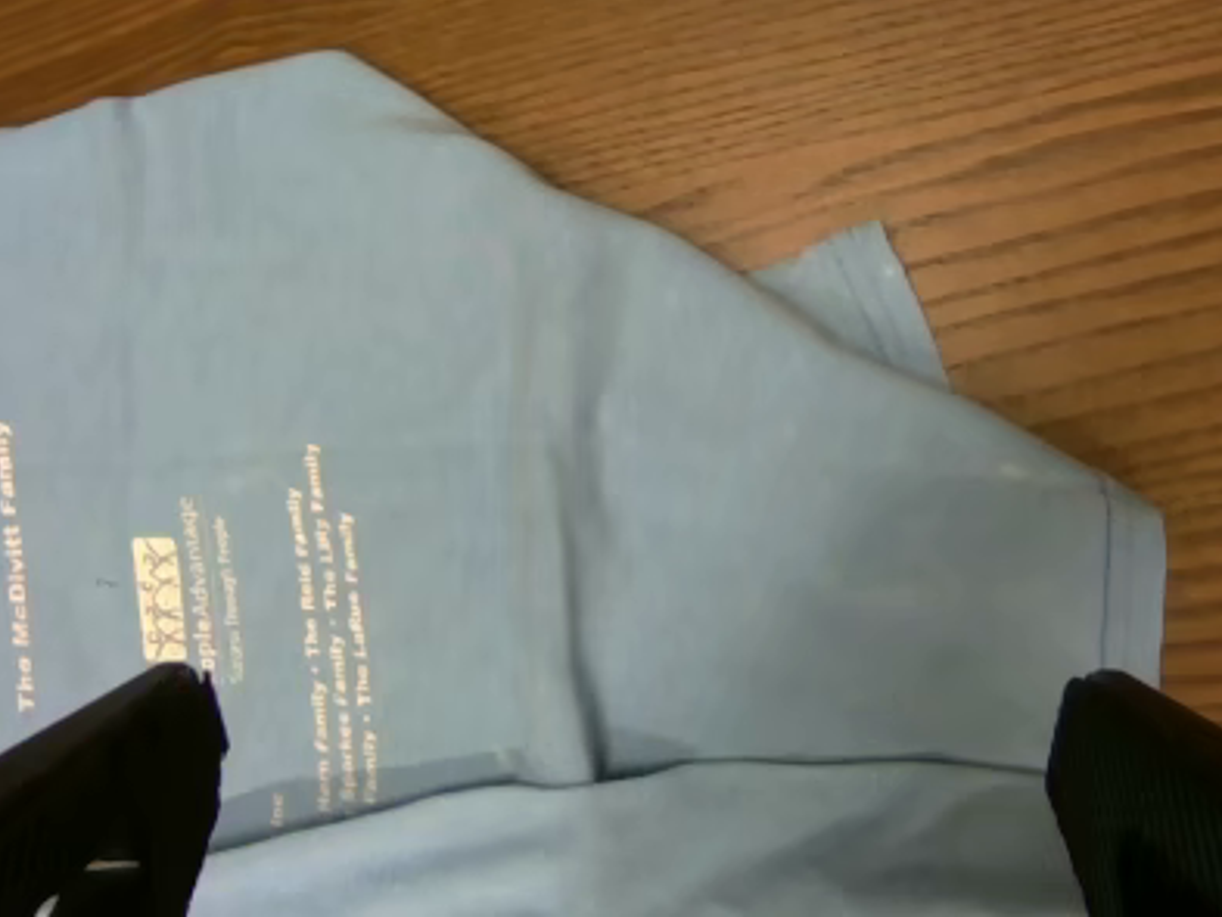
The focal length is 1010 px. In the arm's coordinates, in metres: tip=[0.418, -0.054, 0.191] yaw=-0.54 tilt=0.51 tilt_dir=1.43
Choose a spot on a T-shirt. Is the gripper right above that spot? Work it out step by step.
T-shirt: pixel (178, 374)
Spot straight below the gripper: (784, 500)
Gap right in the picture ~ -0.202 m
Gap up in the picture ~ 0.035 m
Picture right, in the arm's axes = (cos(yaw), sin(yaw)) = (cos(-0.54), sin(-0.54)) = (0.858, -0.514)
Picture up, in the arm's axes = (-sin(yaw), cos(yaw)) = (0.514, 0.858)
Move = gap right * picture right + gap up * picture up = -0.202 * (0.858, -0.514) + 0.035 * (0.514, 0.858) = (-0.155, 0.134) m
Target = tip + move = (0.418, -0.054) + (-0.155, 0.134) = (0.263, 0.080) m
Length of the move = sqrt((-0.155)**2 + 0.134**2) = 0.205 m
Lined up (within 0.02 m)? 0.205 >= 0.02, so no
